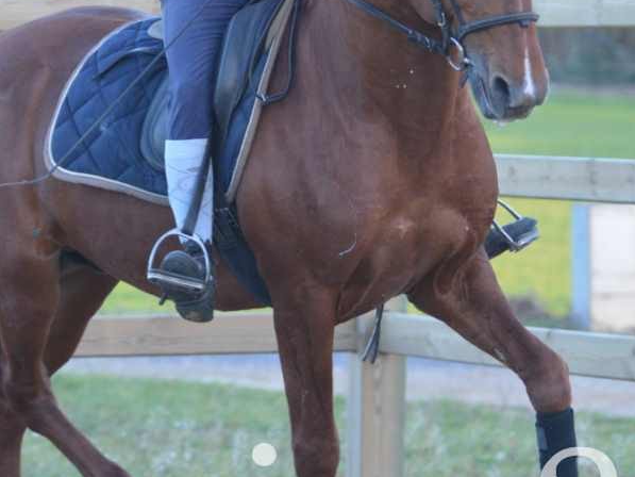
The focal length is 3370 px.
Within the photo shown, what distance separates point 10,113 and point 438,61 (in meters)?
2.24

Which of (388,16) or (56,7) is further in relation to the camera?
(56,7)

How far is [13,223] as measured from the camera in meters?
10.4

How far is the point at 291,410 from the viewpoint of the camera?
30.1 feet

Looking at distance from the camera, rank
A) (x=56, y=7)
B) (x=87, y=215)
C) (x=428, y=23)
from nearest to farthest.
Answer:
1. (x=428, y=23)
2. (x=87, y=215)
3. (x=56, y=7)

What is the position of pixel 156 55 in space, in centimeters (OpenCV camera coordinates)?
(-47, -53, 986)

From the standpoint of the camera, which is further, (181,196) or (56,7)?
(56,7)

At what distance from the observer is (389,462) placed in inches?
491

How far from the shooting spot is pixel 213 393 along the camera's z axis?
1984 centimetres

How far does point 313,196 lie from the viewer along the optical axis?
877 centimetres

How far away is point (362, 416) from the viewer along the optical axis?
12566 mm

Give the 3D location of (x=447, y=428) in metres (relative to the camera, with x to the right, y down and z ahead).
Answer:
(0.65, 0.95, 16.91)

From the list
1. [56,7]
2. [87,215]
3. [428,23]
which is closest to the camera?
[428,23]

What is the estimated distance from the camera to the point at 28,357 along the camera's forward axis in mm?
10634

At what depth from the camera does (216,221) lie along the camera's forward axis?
29.9 ft

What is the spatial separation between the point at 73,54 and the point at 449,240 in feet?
7.01

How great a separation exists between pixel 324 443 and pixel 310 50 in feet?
3.49

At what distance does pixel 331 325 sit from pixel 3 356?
2.17 meters

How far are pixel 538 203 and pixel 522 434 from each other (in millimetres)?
22708

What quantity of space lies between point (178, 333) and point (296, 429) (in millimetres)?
3155

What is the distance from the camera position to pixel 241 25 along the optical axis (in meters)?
9.28

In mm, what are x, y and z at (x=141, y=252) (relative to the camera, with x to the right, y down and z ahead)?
(-511, 42, 9826)
